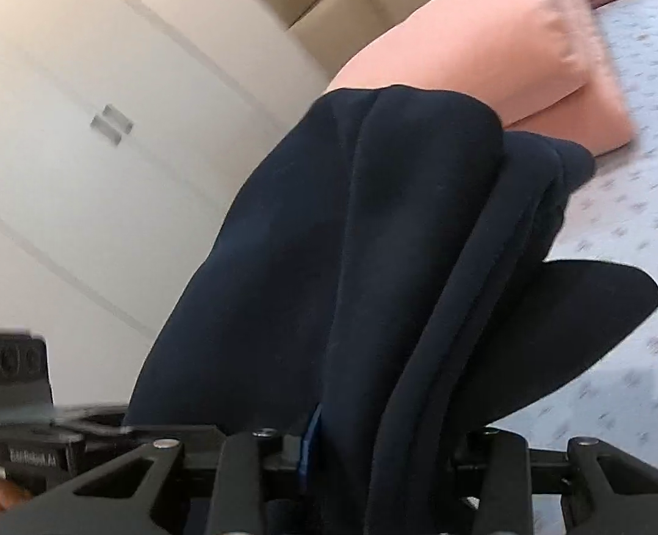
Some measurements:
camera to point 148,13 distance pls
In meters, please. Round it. 1.5
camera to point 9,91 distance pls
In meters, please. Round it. 1.2
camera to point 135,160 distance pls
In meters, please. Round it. 1.4
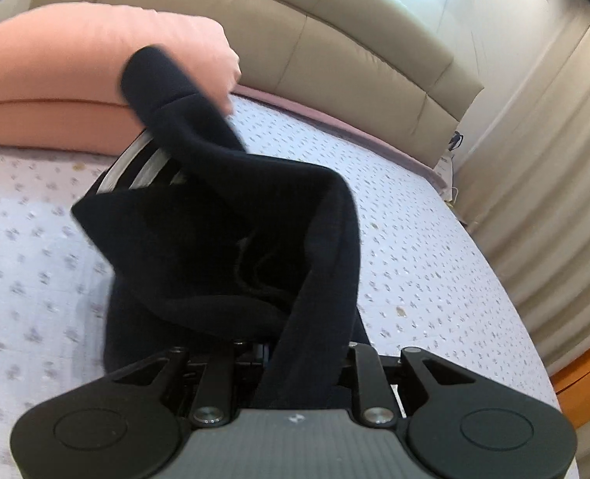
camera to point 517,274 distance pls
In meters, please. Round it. 1.3
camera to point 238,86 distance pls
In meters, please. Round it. 0.8
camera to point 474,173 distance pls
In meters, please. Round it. 1.7
